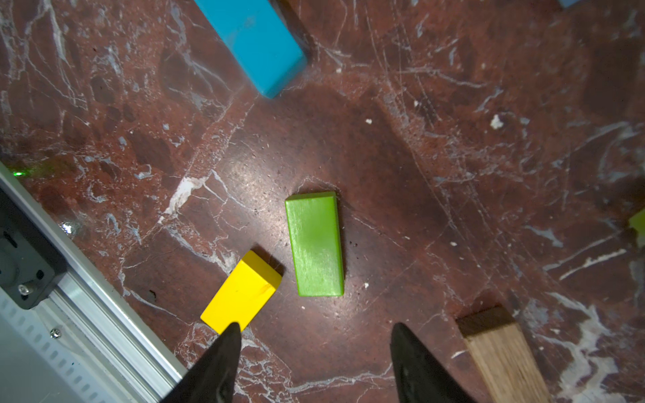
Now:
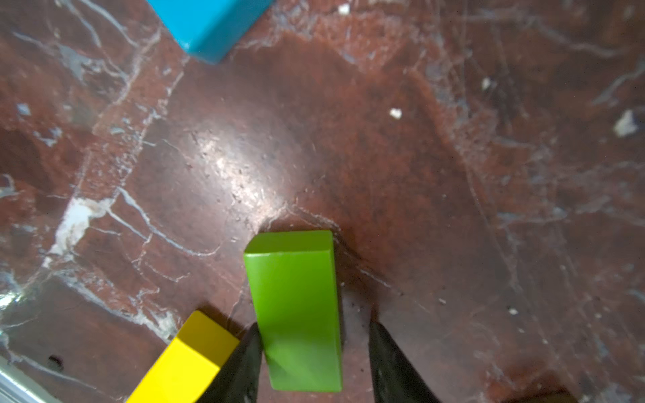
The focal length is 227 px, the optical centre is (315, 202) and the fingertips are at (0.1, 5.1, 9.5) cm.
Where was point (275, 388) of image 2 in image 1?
[302, 294]
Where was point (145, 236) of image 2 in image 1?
[223, 200]
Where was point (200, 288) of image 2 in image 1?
[254, 235]
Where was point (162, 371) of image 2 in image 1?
[228, 286]
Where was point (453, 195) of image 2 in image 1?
[406, 166]
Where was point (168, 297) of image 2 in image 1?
[233, 241]
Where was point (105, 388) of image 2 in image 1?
[183, 315]
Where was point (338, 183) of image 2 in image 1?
[338, 162]
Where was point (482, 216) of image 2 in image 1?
[424, 179]
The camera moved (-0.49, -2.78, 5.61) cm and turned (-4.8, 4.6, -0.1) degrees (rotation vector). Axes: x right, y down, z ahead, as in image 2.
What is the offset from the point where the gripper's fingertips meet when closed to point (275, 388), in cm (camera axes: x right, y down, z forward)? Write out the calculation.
Match in image 1: (302, 294)
Lens distortion: small
Corrected for the turn = (302, 294) rotated by (4.8, -4.6, 0.1) degrees = (284, 273)
Disparity in y = 273 - 388 = -115 px
Pixels from centre = 273 - 202 = 71 px
Depth = (focal length · move down - pixels from centre · move ahead) / disparity = (227 · (-2.78) - 71 · 5.61) / (-115) = (-631.06 - 398.31) / (-115) = -1029.37 / (-115) = 9.0 cm
Right of the camera ≈ -1.5 cm
Down from the camera ≈ 6.9 cm
From the fingertips = (right, down, depth) - fingertips = (-1.5, 6.9, 9.0) - (0.1, 5.1, 9.5) = (-1.6, 1.8, -0.5) cm
Between the fingers? maybe
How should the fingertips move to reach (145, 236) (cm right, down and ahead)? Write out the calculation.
Match in image 1: (223, 200)
Lens distortion: small
Corrected for the turn = (223, 200) rotated by (4.8, -4.6, 0.1) degrees = (201, 180)
Disparity in x = 201 - 145 = 56 px
Pixels from centre = 201 - 315 = -114 px
Depth = (focal length · move right - pixels from centre · move ahead) / disparity = (227 · (-0.49) - (-114) · 5.61) / 56 = (-111.23 - (-639.54)) / 56 = 528.31 / 56 = 9.4 cm
Right of the camera = (x - centre x) · depth / focal length = (145 - 315) · 9.4 / 227 = -7.0 cm
Down from the camera = (y - centre y) · depth / focal length = (236 - 202) · 9.4 / 227 = 1.4 cm
From the fingertips = (right, down, depth) - fingertips = (-7.0, 1.4, 9.4) - (0.1, 5.1, 9.5) = (-7.1, -3.7, -0.1) cm
Between the fingers? no
